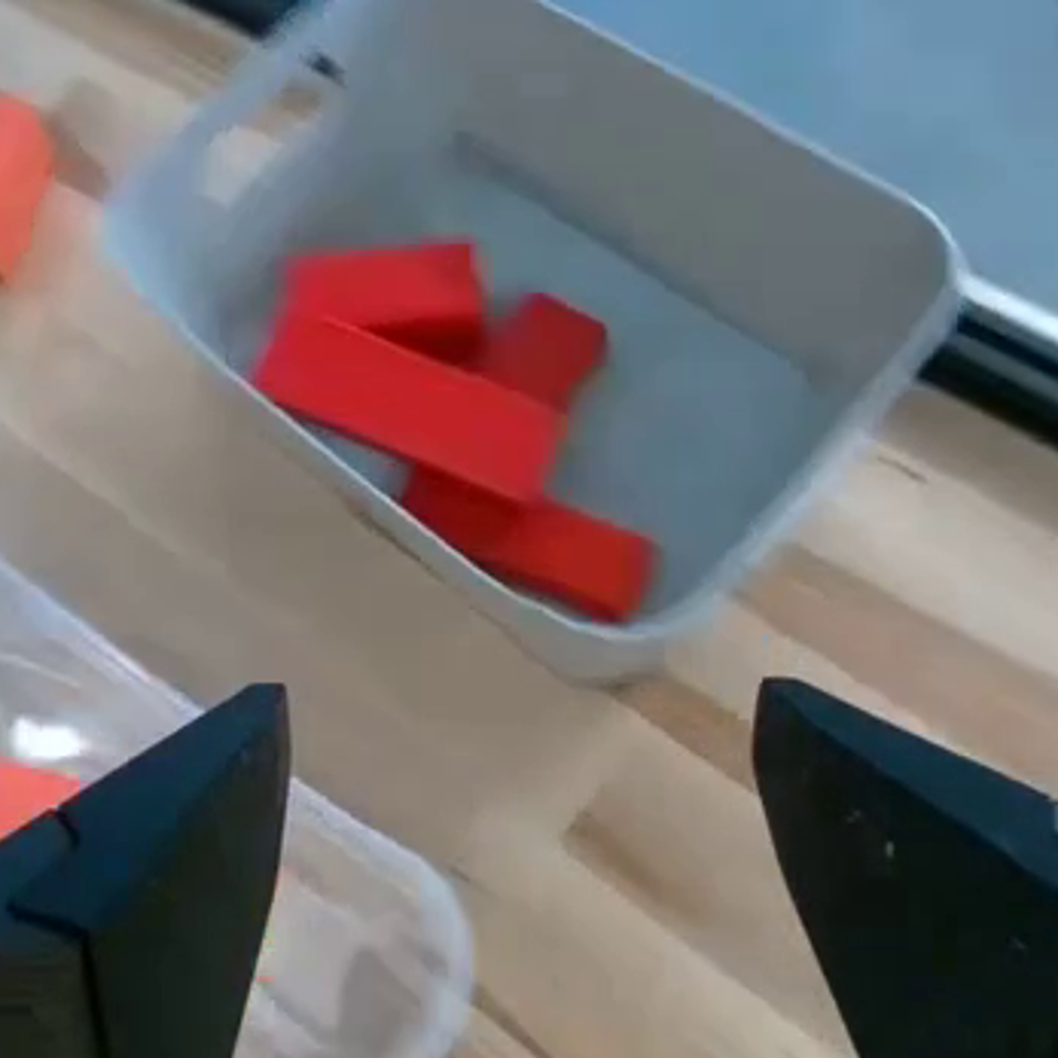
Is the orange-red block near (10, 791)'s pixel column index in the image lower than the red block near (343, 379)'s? yes
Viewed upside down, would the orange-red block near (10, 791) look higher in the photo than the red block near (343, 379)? yes
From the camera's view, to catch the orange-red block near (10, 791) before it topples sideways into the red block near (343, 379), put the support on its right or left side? right
